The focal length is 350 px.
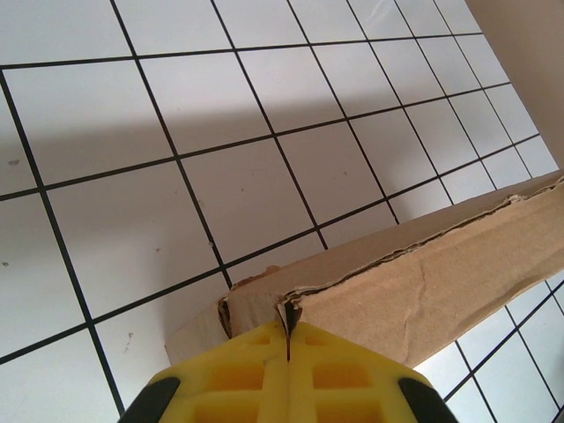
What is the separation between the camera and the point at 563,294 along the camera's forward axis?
0.46 metres

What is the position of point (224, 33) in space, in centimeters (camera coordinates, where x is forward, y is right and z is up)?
(35.5, -5.7, 18.4)

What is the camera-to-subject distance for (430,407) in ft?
0.18

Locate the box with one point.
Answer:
(423, 291)

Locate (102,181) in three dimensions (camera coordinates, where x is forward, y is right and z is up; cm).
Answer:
(26.2, -13.4, 2.4)

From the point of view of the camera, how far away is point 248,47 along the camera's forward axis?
0.36 metres

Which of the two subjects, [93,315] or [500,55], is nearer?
[93,315]

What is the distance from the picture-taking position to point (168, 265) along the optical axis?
0.863ft

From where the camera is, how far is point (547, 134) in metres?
0.59

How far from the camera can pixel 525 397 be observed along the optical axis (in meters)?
0.38

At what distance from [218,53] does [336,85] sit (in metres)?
0.14

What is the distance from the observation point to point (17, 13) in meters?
0.27

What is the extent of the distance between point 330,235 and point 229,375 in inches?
10.58

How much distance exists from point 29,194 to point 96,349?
4.56 inches

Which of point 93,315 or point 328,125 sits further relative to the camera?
point 328,125

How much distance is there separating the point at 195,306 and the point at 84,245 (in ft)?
0.29

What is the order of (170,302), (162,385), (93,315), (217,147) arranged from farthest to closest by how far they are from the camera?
(217,147)
(170,302)
(93,315)
(162,385)

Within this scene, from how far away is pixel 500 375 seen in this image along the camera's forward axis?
14.58 inches
